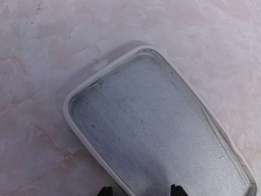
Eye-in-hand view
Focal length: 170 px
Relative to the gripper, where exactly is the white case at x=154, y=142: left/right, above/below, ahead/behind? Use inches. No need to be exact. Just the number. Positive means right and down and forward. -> (0, -1, 1)
